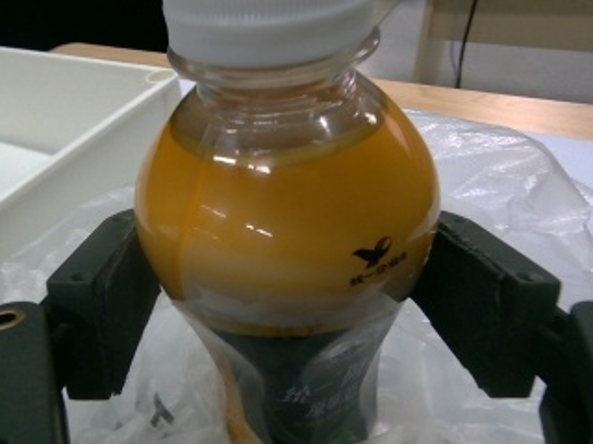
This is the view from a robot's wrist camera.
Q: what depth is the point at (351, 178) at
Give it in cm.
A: 6.6 centimeters.
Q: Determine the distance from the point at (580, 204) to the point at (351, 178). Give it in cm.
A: 24.0 centimeters.
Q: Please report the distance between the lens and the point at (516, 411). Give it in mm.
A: 164 millimeters.
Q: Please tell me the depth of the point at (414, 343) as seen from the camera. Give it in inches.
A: 7.2 inches.
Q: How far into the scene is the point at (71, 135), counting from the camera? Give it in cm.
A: 29.9 centimeters.
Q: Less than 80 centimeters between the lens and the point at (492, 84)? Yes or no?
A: No.
